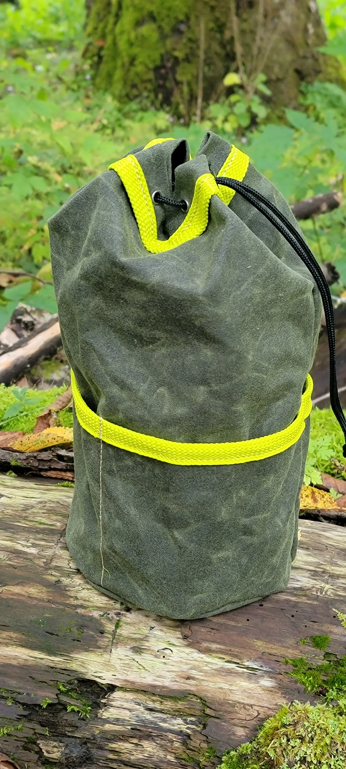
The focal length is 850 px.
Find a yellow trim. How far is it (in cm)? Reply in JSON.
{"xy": [193, 449], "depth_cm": 56.0}
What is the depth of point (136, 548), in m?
0.588
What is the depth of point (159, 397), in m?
0.554
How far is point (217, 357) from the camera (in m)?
0.542
